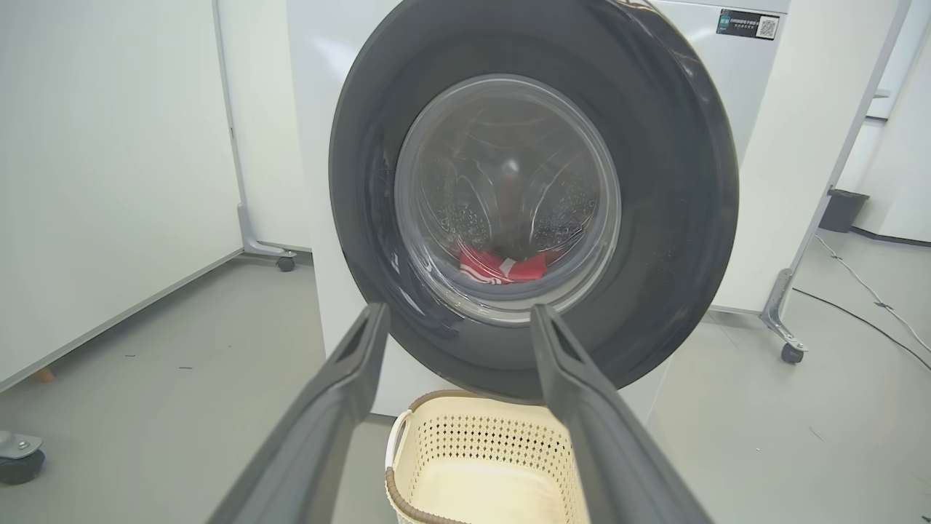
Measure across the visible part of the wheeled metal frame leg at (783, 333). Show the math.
True span ≈ 23.6 cm
Edges: (774, 284), (789, 362)
Apparent span = √((789 − 774)² + (362 − 284)²) = 79 px
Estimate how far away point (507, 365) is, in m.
0.475
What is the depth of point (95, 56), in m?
0.698
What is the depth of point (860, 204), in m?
2.257
